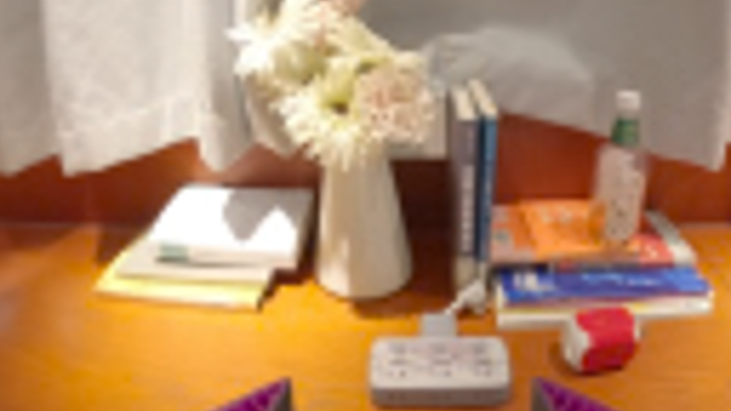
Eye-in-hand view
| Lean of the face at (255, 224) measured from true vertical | 81 degrees |
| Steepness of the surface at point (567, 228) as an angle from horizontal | 1 degree |
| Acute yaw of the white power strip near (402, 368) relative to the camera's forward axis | 81 degrees |
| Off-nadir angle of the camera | 63 degrees |
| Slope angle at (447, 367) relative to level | 1 degree |
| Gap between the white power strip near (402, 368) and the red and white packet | 0.070 m |
